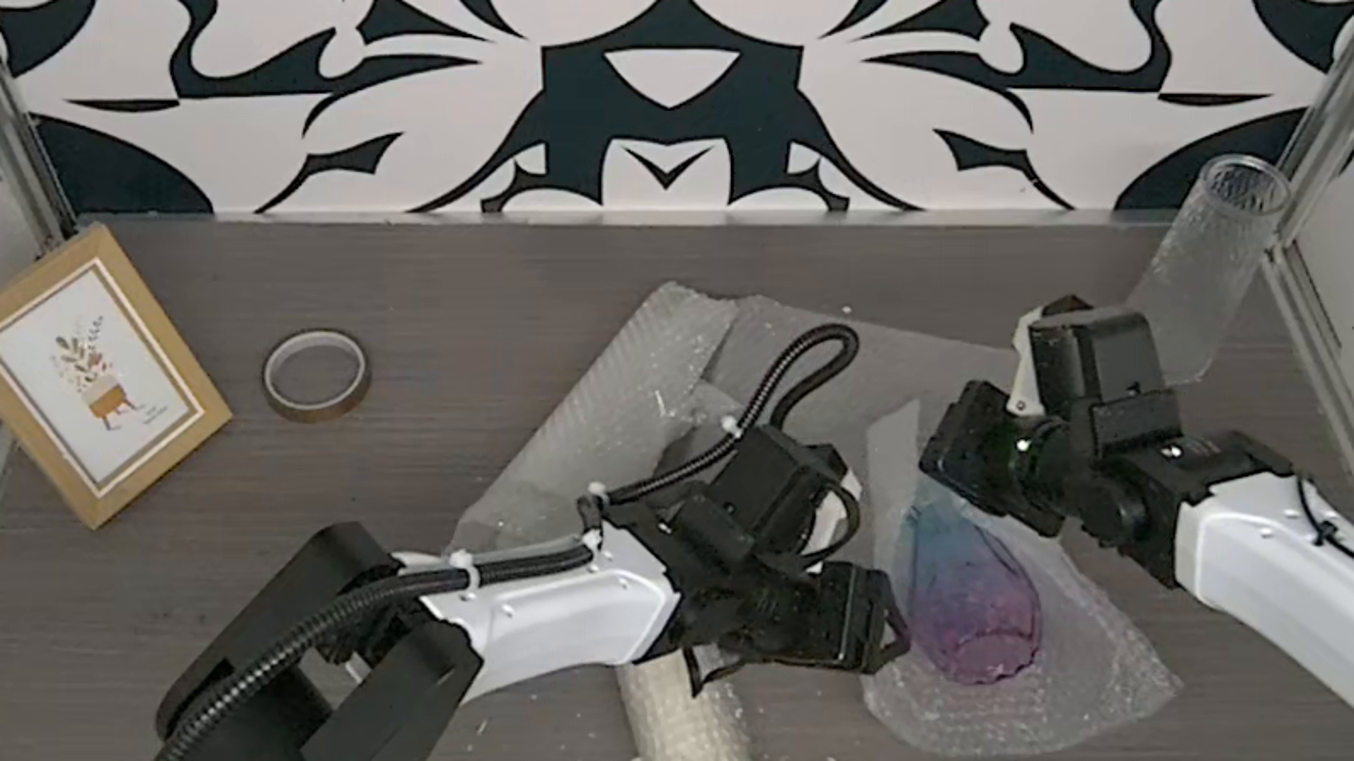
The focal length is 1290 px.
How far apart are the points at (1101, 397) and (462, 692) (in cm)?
38.3
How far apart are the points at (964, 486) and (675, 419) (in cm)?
27.0
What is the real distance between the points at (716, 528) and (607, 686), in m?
0.225
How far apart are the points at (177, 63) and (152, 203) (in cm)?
17.1
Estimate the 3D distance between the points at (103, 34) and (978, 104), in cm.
77.5
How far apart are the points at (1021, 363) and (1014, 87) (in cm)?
25.6
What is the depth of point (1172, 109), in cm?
118.6
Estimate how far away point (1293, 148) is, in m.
1.205
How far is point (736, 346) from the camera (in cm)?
111.1
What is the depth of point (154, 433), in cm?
103.3
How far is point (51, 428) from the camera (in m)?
0.977
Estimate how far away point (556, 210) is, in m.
1.260
